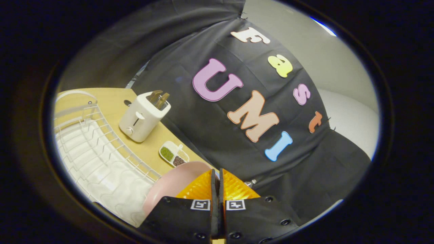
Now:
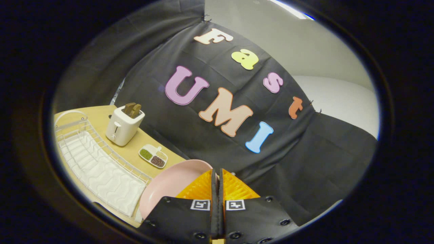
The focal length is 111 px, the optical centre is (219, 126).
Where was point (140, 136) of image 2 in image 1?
[159, 131]
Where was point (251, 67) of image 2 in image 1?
[285, 75]
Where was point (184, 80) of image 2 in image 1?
[216, 74]
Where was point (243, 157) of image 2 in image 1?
[260, 164]
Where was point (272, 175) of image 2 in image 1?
[280, 183]
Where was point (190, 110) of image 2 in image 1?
[217, 109]
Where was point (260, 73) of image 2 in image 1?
[292, 83]
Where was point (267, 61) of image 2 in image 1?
[299, 71]
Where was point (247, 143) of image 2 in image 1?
[267, 151]
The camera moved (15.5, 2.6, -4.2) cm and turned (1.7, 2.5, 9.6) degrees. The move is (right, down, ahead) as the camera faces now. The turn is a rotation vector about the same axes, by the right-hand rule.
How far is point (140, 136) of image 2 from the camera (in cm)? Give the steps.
Match in image 1: (159, 131)
Lens distortion: too large to triangulate
Depth by eye ≈ 59.2 cm
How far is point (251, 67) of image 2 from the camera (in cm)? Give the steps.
Match in image 1: (285, 75)
Lens distortion: too large to triangulate
Depth by eye ≈ 80.2 cm
